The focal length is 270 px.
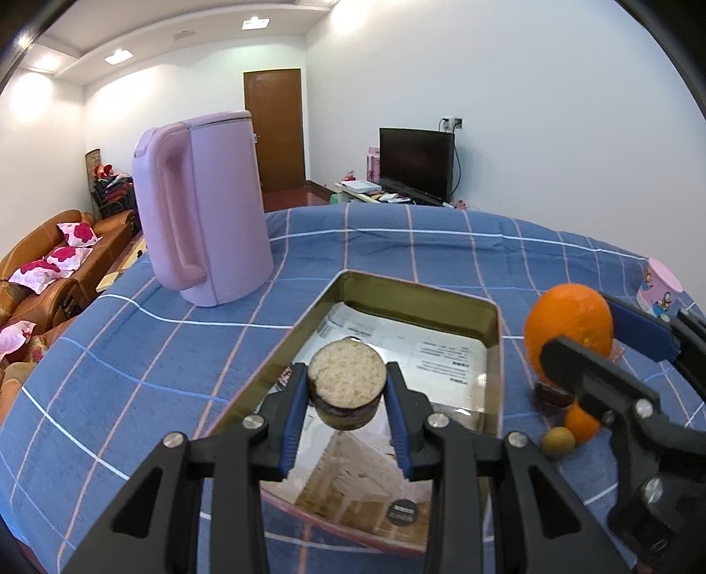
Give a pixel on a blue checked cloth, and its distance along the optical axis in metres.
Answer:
[133, 353], 0.216 metres

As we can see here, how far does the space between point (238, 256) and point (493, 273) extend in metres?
0.33

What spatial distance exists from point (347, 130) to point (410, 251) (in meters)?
2.87

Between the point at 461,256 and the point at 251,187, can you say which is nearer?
the point at 251,187

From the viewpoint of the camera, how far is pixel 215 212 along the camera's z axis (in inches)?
9.58

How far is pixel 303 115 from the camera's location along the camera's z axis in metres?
3.46

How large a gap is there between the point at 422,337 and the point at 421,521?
0.16m

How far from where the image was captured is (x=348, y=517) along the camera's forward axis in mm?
120

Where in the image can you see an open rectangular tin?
(494, 336)

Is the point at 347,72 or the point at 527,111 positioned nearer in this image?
the point at 527,111

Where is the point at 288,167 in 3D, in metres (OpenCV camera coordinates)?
(-0.897, -2.122, 3.816)

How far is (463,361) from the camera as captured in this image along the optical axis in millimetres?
216

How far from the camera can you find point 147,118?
237.0cm

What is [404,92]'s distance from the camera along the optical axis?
1.60 meters

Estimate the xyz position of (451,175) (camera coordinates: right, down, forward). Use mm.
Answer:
(631, -753, 1397)

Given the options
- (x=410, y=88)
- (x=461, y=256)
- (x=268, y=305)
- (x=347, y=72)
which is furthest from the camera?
(x=347, y=72)

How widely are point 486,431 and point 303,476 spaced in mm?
121

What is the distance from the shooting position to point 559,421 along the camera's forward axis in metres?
0.15

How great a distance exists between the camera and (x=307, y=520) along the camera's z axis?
92 mm

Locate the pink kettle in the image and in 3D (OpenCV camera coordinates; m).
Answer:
(208, 208), at (-0.138, -0.095, 0.236)
